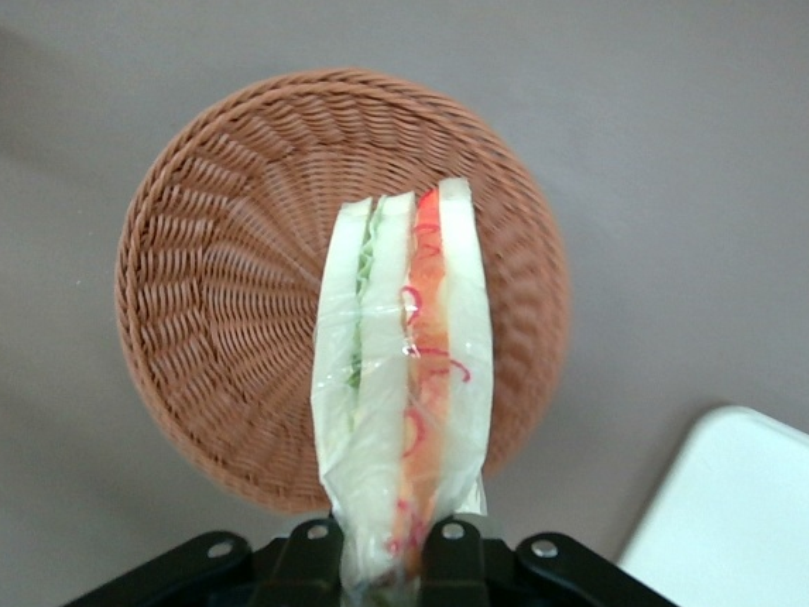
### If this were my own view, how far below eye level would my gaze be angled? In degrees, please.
80°

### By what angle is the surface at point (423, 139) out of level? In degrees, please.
63°

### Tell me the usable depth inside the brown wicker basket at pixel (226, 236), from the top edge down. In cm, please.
4.6 centimetres

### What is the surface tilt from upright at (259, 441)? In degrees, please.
43°

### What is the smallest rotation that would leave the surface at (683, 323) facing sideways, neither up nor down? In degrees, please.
90°

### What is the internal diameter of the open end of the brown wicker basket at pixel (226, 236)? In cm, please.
26.9 centimetres

